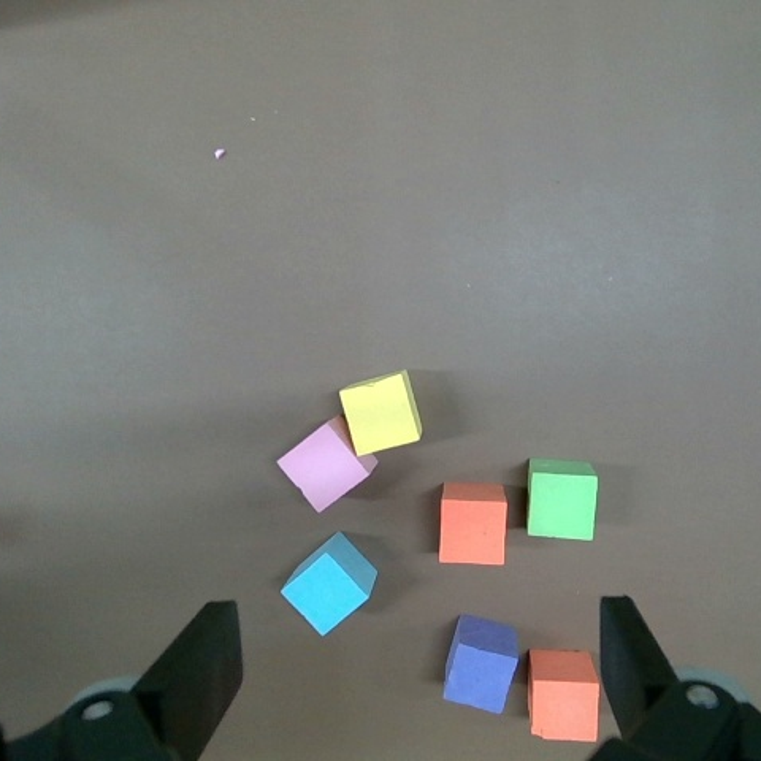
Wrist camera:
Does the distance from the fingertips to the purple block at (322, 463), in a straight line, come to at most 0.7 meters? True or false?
true

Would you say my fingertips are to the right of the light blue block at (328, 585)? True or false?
true

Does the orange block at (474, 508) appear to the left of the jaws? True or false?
false

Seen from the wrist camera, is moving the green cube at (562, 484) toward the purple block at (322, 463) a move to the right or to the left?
left

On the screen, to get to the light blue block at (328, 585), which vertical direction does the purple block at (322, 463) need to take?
down

